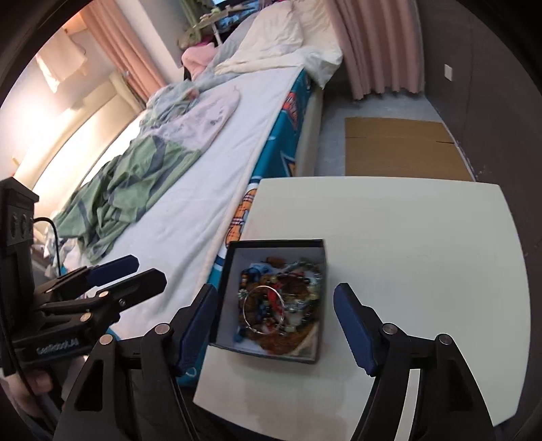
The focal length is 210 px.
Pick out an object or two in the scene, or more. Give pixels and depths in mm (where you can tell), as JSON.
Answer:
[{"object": "counter", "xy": [423, 271], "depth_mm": 196}, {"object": "black box", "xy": [223, 288], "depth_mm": 213}, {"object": "silver bangle", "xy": [266, 308]}]

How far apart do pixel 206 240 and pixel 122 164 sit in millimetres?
455

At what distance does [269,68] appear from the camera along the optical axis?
821 mm

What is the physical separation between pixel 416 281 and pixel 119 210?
2.027 feet

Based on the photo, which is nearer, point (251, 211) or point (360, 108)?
point (251, 211)

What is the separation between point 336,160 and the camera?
964mm

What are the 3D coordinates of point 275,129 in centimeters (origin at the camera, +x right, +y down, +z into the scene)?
(0.4, -25.5, 46.7)

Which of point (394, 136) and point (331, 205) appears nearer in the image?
point (331, 205)

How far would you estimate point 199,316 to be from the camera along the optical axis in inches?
3.37

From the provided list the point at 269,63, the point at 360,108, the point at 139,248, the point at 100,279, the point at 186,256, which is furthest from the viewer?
the point at 360,108

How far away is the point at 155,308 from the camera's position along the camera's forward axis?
0.924ft

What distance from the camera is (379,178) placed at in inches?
11.11

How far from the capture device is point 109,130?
1.44 metres

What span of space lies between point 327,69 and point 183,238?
1.10 m

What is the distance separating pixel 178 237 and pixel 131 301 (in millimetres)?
256

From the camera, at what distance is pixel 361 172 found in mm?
877

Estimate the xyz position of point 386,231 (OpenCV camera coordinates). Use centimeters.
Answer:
(14.3, -0.2, 23.9)

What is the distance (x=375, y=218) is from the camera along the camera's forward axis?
253 millimetres
